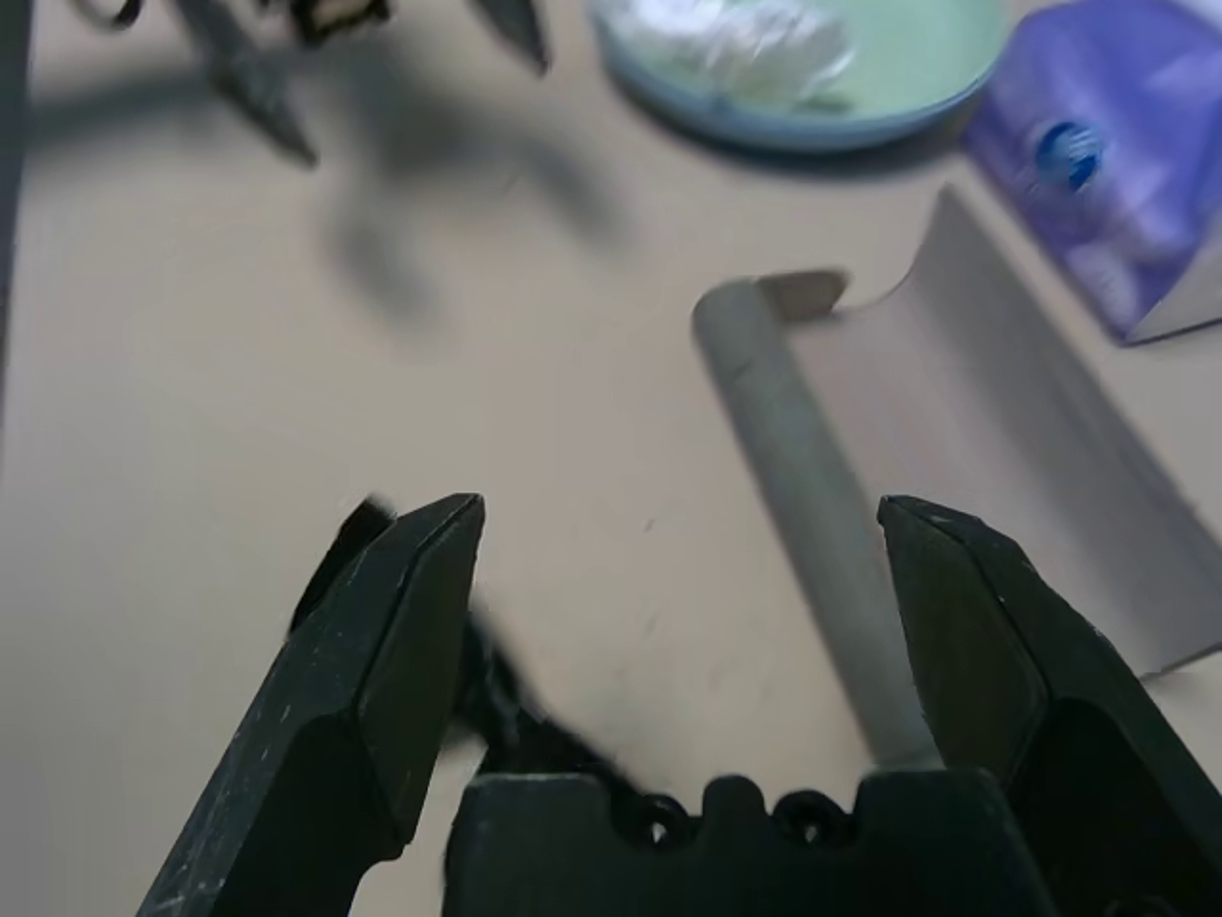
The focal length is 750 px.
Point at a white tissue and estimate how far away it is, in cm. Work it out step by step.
Position in the image: (778, 52)
Endpoints: (638, 52), (852, 52)
Size in the image = 852 - 638 = 214 px
Actual size: about 8.5 cm
Depth = focal length * actual size / size in the image = 750 * 8.5 / 214 = 29.8 cm
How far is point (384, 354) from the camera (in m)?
0.254
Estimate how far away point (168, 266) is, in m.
0.271
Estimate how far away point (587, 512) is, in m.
0.226
